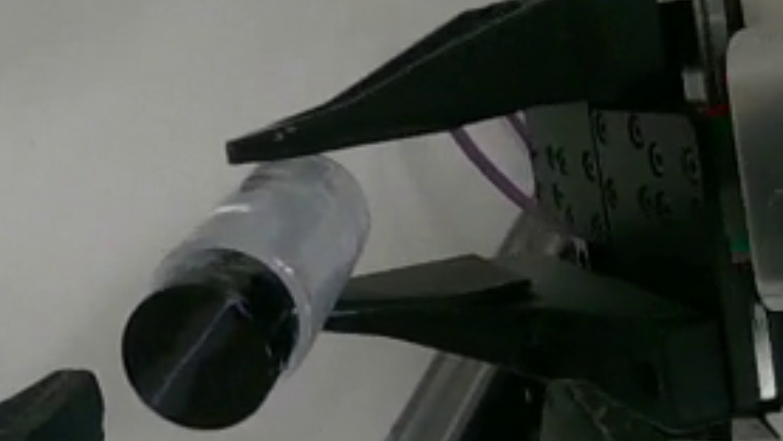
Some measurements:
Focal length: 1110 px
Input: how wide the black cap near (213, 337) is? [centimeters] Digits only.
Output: 3.4
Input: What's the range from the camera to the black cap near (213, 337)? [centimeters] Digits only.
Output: 20.5
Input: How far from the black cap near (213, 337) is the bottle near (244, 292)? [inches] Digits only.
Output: 0.4
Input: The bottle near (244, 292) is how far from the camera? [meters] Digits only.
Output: 0.207
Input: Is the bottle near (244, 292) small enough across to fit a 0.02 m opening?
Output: no
